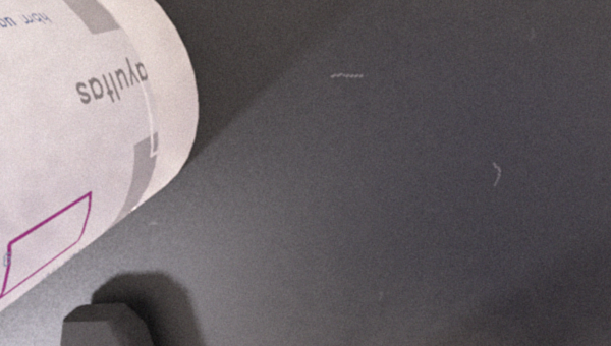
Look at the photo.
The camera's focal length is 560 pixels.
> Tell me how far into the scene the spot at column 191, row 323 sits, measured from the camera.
12.9 centimetres
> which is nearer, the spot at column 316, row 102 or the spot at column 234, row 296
the spot at column 316, row 102
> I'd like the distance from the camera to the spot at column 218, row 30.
10.2 centimetres
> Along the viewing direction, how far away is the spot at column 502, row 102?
9.3 centimetres
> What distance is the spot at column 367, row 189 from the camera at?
10.5 centimetres
